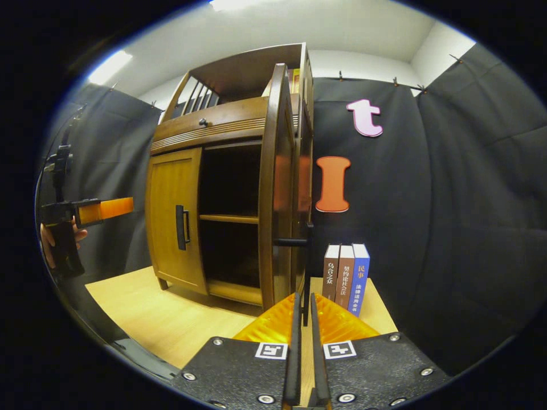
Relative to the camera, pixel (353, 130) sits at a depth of 827 mm.
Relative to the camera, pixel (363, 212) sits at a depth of 823 mm.
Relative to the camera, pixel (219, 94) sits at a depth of 897 mm.
